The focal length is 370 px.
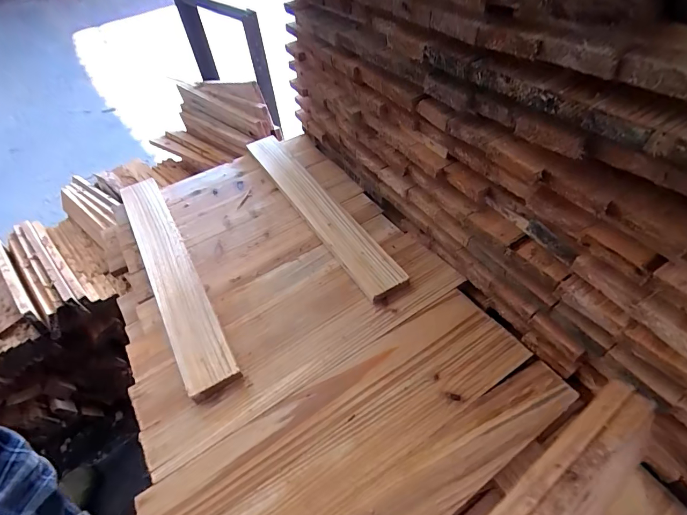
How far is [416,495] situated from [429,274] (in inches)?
12.58

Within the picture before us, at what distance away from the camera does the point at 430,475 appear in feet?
1.40

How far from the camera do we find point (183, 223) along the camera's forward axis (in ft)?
2.43

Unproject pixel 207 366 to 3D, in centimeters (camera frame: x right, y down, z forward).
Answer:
(-19.2, 15.4, 52.0)

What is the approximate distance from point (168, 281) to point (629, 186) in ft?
2.11

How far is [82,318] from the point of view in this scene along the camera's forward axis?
931 millimetres

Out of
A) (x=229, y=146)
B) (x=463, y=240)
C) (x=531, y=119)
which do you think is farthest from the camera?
(x=229, y=146)

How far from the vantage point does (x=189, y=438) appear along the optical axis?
0.48 metres

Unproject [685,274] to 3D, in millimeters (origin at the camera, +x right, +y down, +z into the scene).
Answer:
(313, 16, 336)

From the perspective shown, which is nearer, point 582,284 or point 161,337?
point 582,284

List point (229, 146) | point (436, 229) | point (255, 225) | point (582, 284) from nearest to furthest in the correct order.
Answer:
point (582, 284) → point (436, 229) → point (255, 225) → point (229, 146)

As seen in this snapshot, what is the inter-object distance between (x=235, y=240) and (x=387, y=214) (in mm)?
297

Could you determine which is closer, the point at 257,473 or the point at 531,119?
the point at 531,119

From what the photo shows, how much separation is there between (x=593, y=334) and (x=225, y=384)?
47.6 centimetres

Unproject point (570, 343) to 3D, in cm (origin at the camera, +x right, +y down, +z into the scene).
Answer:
(28.4, 10.7, 46.0)

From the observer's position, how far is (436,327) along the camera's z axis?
548 mm

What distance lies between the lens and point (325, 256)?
65.6cm

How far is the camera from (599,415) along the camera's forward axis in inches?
13.50

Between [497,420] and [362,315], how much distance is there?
22.9 centimetres

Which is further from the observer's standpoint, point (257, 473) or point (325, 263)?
point (325, 263)

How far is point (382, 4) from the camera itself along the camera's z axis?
0.46m

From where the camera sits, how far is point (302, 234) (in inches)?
27.43

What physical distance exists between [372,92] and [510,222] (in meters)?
0.30
